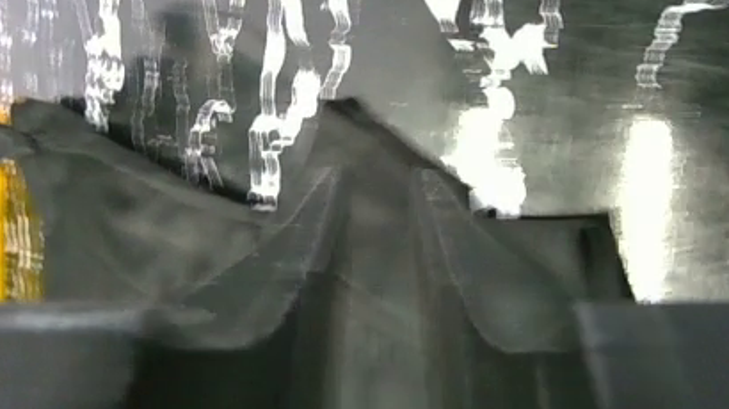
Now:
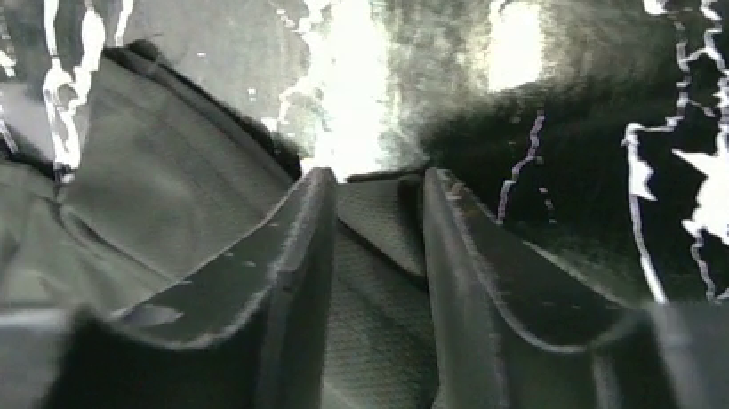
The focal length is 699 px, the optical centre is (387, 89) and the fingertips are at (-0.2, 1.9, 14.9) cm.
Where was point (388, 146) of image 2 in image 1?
[559, 178]
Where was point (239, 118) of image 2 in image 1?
[427, 156]
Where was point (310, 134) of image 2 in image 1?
[486, 169]
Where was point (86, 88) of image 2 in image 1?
[295, 131]
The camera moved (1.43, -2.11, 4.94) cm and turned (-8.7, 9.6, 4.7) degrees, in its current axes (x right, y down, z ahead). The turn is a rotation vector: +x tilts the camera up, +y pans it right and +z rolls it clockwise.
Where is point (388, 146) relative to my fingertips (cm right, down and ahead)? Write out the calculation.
Match in image 1: (559, 178)
Lens distortion: small
Without the rotation = (559, 178) rotated by (8.7, -9.6, -4.7) degrees = (440, 61)
Disparity in y = 61 - 146 = -85 px
Pixels from centre = 61 - 89 = -28 px
Depth = (focal length * move down - pixels from centre * move ahead) / disparity = (699 * (-2.11) - (-28) * 4.94) / (-85) = (-1474.89 - (-138.32)) / (-85) = -1336.57 / (-85) = 15.7 cm
Right of the camera = (x - centre x) * depth / focal length = (388 - 387) * 15.7 / 699 = 0.0 cm
Down from the camera = (y - centre y) * depth / focal length = (146 - 89) * 15.7 / 699 = 1.3 cm
From the fingertips = (right, down, depth) - fingertips = (0.0, 1.3, 15.7) - (-0.2, 1.9, 14.9) = (0.2, -0.6, 0.8) cm
Would closing now pinch that exact spot? maybe
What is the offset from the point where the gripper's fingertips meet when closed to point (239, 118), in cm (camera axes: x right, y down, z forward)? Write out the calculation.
Match in image 1: (427, 156)
Lens distortion: small
Without the rotation = (427, 156) rotated by (8.7, -9.6, -4.7) degrees = (310, 51)
Disparity in x = 310 - 239 = 71 px
Pixels from centre = 310 - 387 = -77 px
Depth = (focal length * move right - pixels from centre * move ahead) / disparity = (699 * 1.43 - (-77) * 4.94) / 71 = (999.57 - (-380.38)) / 71 = 1379.95 / 71 = 19.4 cm
Right of the camera = (x - centre x) * depth / focal length = (239 - 387) * 19.4 / 699 = -4.1 cm
Down from the camera = (y - centre y) * depth / focal length = (118 - 89) * 19.4 / 699 = 0.8 cm
From the fingertips = (right, down, depth) - fingertips = (-4.1, 0.8, 19.4) - (-0.2, 1.9, 14.9) = (-3.9, -1.1, 4.5) cm
Would closing now pinch that exact spot? no
